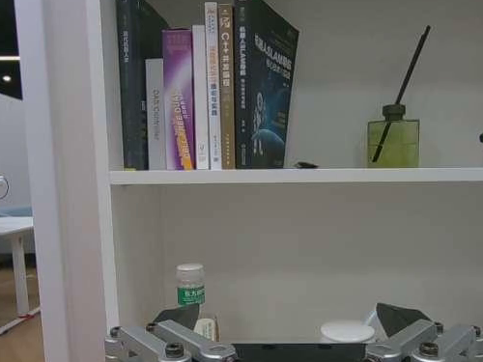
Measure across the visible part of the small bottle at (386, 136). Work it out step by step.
Physical size ≈ 8.7 cm
Opposite edges: (368, 136), (418, 136)
Size in the image = 418 - 368 = 50 px
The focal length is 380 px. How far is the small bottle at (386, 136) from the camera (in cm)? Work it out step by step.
Depth = focal length × physical size / size in the image = 380 × 8.7 / 50 = 66.1 cm
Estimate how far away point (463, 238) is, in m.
0.773
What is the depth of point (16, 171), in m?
4.819
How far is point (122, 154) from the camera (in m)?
0.566
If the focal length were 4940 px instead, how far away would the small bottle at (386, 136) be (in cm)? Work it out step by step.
Depth = focal length × physical size / size in the image = 4940 × 8.7 / 50 = 859.6 cm
